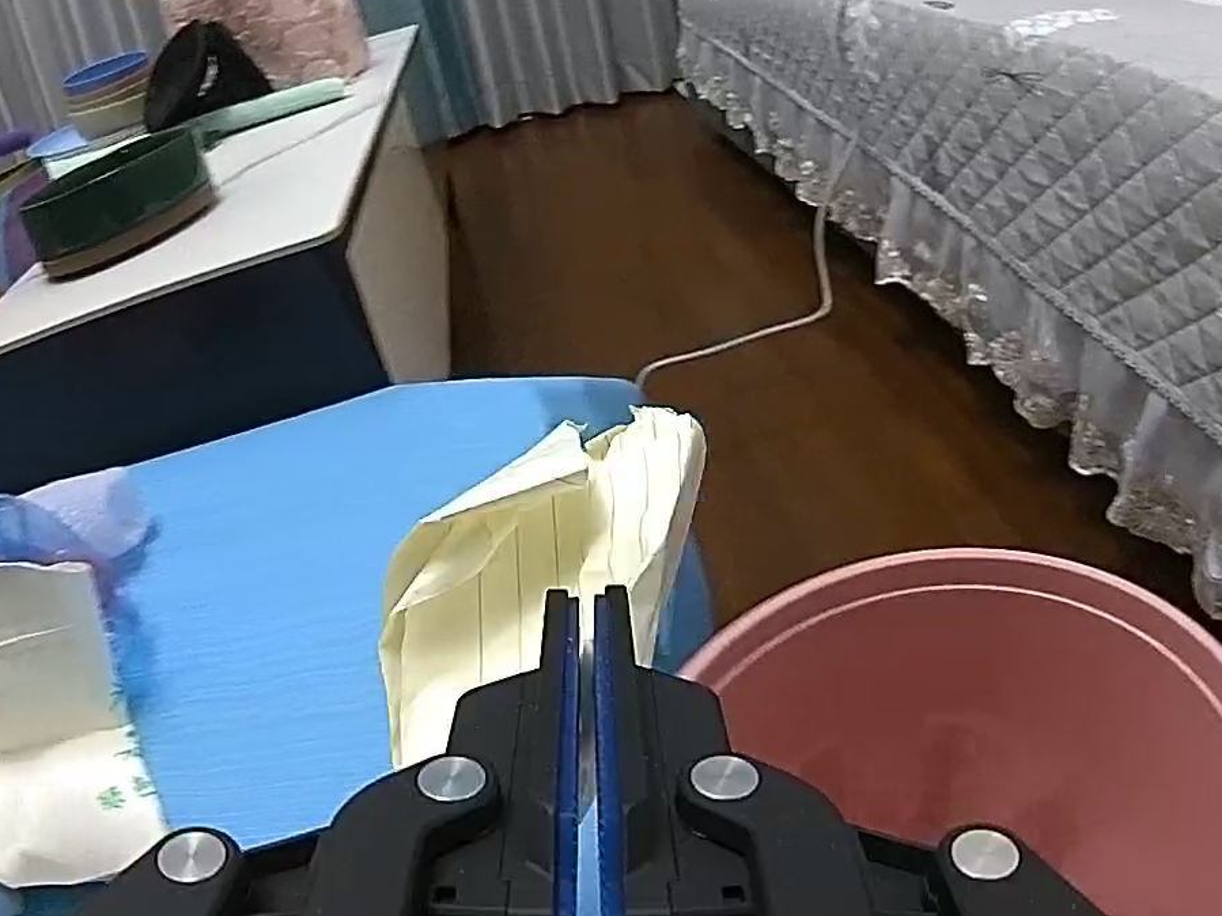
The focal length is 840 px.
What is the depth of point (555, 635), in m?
0.11
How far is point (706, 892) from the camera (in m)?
0.07
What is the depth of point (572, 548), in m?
0.15
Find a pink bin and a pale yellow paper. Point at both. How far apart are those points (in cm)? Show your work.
Pink bin: at (941, 691), depth ≈ 34.4 cm
Pale yellow paper: at (571, 513), depth ≈ 15.1 cm
Offset across the image ≈ 19.9 cm
Depth offset = 34.4 − 15.1 = 19.3 cm
Distance = √(offset across the image² + depth offset²) = √(19.9² + 19.3²) = 27.7 cm
